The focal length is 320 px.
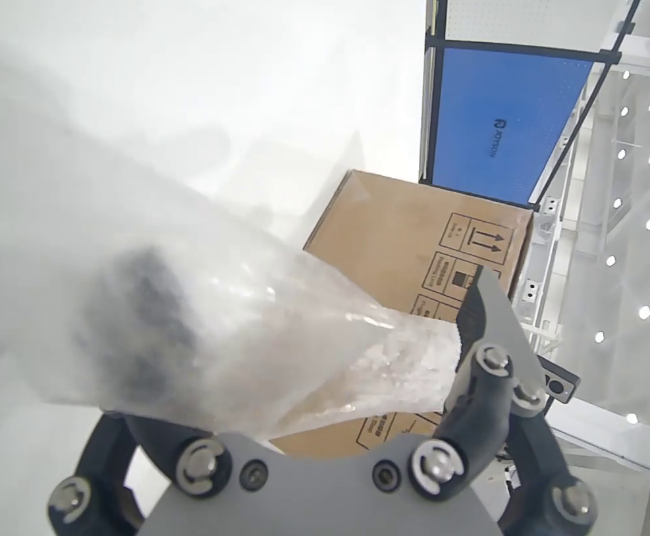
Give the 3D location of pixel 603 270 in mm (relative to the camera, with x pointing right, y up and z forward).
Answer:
(4740, -49, 5186)

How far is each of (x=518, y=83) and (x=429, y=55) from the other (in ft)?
2.097

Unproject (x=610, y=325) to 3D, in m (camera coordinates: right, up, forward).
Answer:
(4.651, -0.951, 4.959)

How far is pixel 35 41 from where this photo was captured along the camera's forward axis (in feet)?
0.280

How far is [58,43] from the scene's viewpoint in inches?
3.55

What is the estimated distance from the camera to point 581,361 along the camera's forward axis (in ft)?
16.195

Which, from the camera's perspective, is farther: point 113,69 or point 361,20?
point 361,20

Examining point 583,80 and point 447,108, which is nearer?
point 583,80

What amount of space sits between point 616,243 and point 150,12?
7.157m

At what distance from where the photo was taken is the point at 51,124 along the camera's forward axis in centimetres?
9.7

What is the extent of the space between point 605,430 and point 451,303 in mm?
5732

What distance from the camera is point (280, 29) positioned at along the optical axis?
0.168 metres

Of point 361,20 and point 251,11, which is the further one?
point 361,20

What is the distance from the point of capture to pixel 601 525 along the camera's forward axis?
13.389 feet

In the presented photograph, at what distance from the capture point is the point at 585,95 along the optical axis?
6.127 feet

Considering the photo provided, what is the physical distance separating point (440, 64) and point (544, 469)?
2.690 metres

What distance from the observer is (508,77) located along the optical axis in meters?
2.007

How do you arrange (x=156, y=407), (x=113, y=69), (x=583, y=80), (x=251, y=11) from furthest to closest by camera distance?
(x=583, y=80), (x=251, y=11), (x=113, y=69), (x=156, y=407)

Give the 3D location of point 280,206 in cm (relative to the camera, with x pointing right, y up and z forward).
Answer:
(-3.2, 4.6, 23.0)

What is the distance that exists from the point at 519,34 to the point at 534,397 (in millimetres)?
2495

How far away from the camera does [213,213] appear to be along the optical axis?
168 mm

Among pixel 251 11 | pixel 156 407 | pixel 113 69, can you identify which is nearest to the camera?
pixel 156 407

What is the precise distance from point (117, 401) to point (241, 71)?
158 mm
